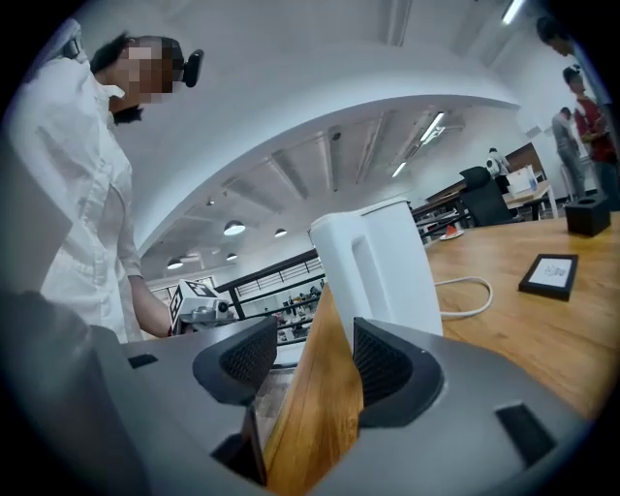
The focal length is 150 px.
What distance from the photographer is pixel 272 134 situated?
46.65 inches

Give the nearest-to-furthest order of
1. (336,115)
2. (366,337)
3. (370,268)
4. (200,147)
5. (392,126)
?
(366,337)
(370,268)
(336,115)
(200,147)
(392,126)

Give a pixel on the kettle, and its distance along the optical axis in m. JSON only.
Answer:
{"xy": [379, 261], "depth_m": 0.164}

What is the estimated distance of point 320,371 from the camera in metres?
0.224

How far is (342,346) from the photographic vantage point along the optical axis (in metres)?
0.276

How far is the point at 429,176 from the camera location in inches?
170.28

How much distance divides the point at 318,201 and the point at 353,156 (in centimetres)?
222.6

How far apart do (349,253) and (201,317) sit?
22.3 cm

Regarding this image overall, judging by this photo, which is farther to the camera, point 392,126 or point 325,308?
point 392,126

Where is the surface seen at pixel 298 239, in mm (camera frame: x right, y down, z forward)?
(-517, -333, 5923)

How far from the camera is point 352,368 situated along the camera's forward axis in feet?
0.673

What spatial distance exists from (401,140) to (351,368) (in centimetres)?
530.6

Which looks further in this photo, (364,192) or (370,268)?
(364,192)

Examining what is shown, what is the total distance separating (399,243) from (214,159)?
1901mm

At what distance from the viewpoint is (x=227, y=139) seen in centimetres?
126.1

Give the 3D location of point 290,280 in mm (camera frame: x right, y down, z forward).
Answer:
(-942, 1436, 6307)

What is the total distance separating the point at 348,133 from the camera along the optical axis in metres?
2.928

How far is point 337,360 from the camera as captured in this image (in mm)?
238
